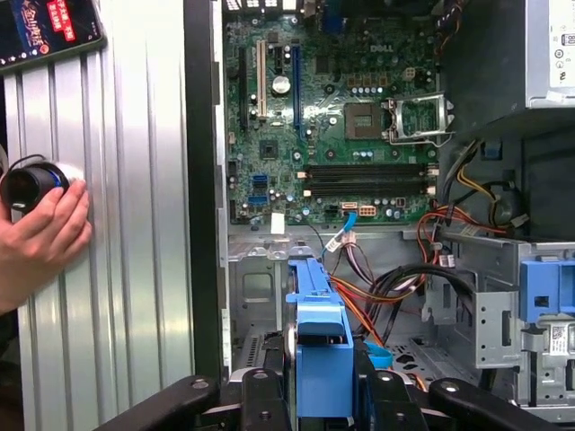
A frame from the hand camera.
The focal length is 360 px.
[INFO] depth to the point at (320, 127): 42.0 centimetres.
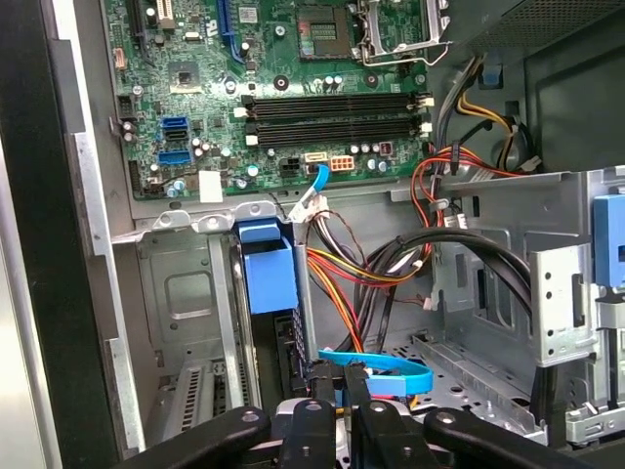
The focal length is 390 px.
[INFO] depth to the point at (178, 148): 28.8 centimetres.
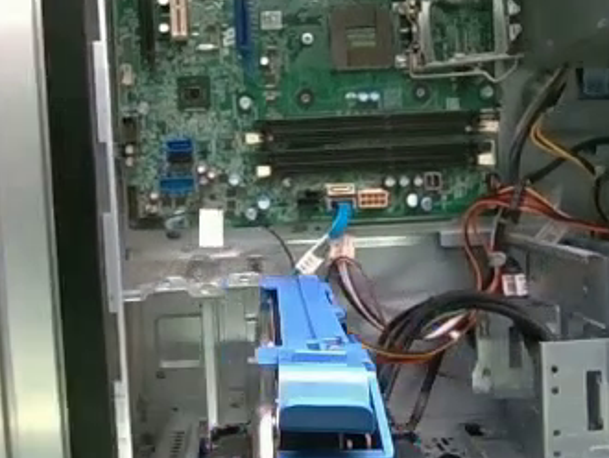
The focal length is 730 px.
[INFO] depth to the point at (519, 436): 48.8 centimetres.
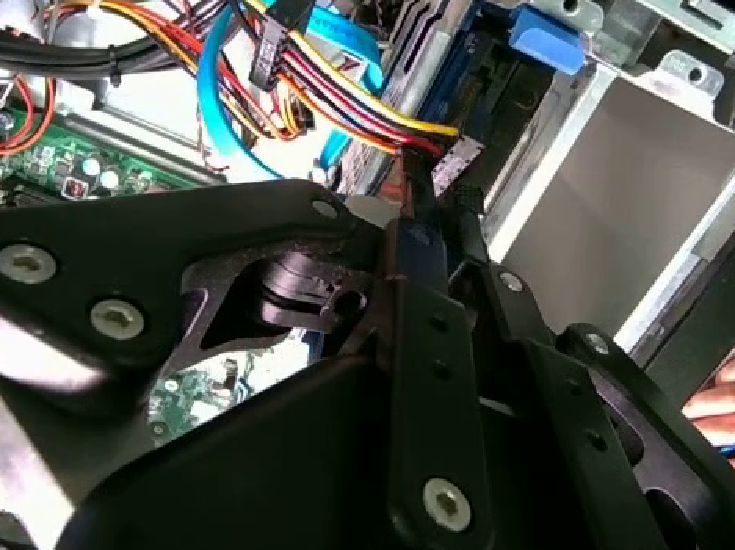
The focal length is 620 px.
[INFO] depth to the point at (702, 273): 15.7 centimetres.
